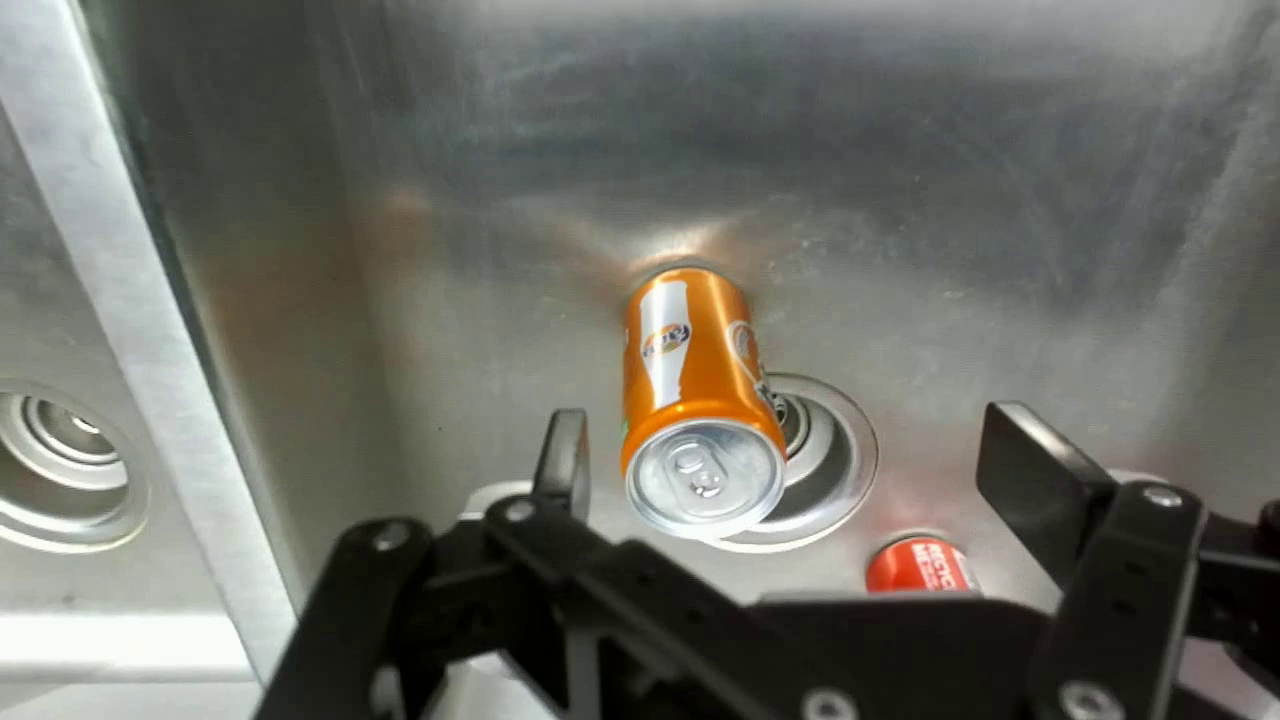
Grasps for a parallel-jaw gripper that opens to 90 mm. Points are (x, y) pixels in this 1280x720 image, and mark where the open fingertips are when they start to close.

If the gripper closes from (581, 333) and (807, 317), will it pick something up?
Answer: No

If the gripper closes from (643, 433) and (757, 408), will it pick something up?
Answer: No

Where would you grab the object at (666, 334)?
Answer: [[596, 428], [806, 414]]

